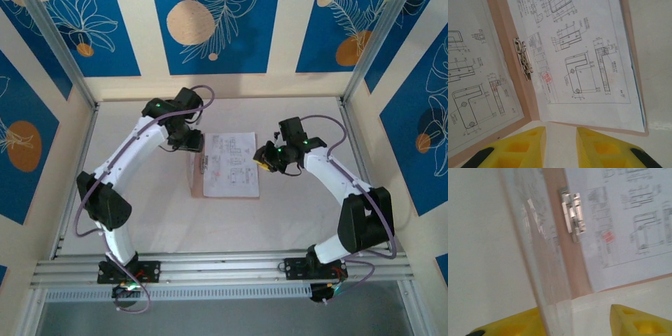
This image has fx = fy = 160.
Would a 100 millimeters advance of the TCP along its approach vector fall short of the metal clip @ (572, 215)? Return JSON.
=> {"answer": true}
Which way, and how far, should the hand shift sideways to be centered on the metal clip @ (572, 215) (millimeters)? Return JSON. Count right as positive.
=> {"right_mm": -13}
In the tool frame, what's the up-or-down component of the offset to the metal clip @ (572, 215) from the tool axis (millimeters)? Return JSON. Count down as positive.
=> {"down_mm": -9}
